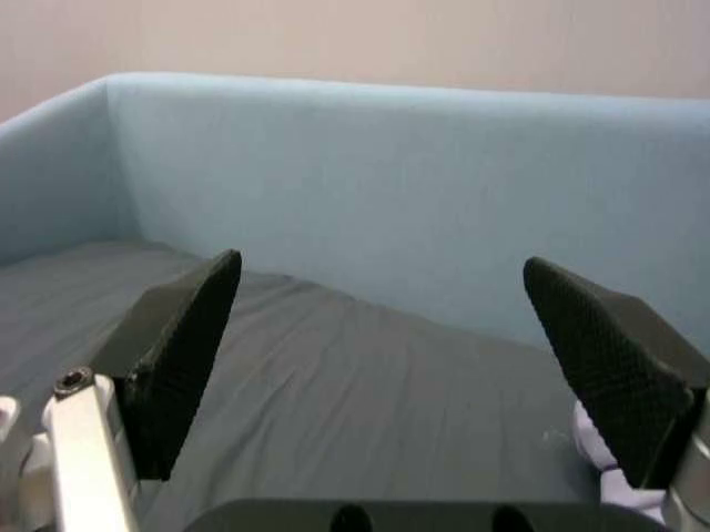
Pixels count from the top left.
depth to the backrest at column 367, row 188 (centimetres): 64.9
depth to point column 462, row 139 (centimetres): 56.8
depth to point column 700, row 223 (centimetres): 47.0
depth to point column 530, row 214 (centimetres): 54.3
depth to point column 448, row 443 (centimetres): 41.1
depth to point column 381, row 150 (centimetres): 62.9
